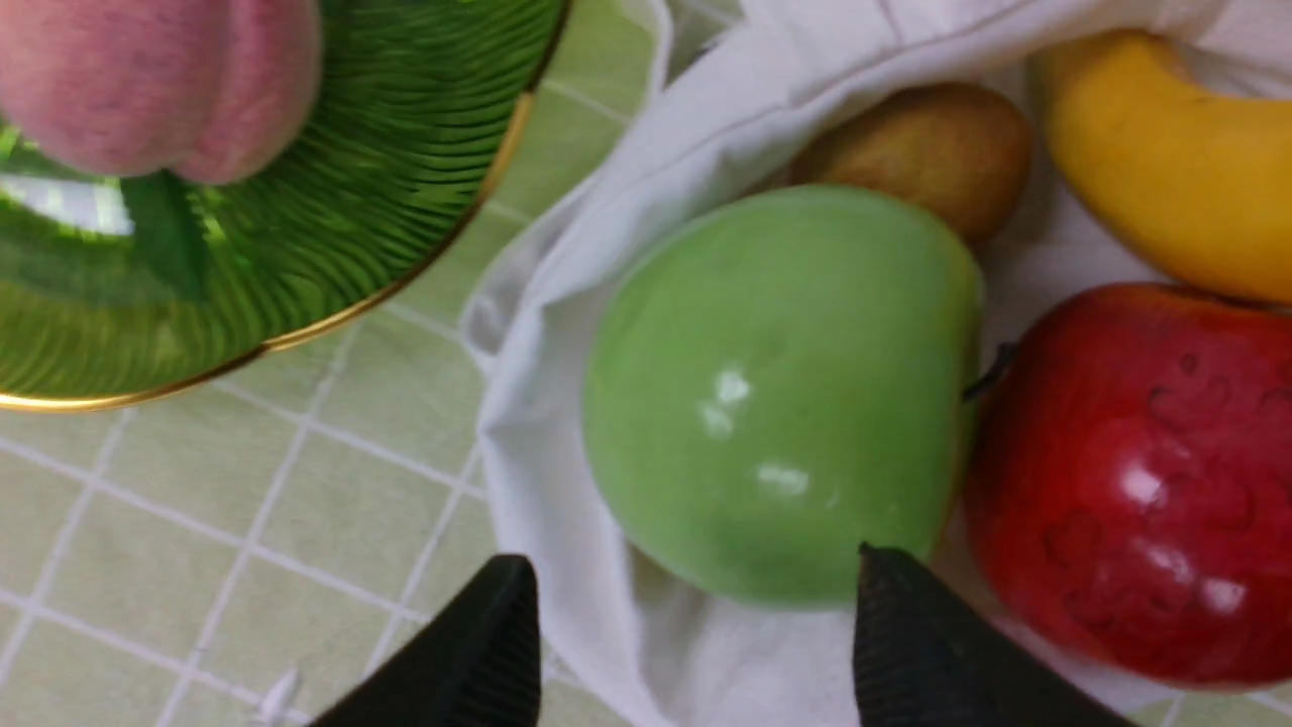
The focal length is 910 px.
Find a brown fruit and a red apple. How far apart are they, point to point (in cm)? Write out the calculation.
Brown fruit: pixel (919, 152), depth ≈ 20.3 cm
Red apple: pixel (1131, 475), depth ≈ 16.6 cm
Gap across the image ≈ 7.3 cm
Depth gap = 20.3 − 16.6 = 3.7 cm
Straight-line distance = √(gap across the image² + depth gap²) = √(7.3² + 3.7²) = 8.2 cm
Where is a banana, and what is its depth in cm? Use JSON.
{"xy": [1161, 172], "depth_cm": 18.4}
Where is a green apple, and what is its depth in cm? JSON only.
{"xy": [777, 395], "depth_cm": 15.3}
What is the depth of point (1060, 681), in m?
0.084
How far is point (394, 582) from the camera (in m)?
0.281
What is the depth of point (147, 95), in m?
0.209
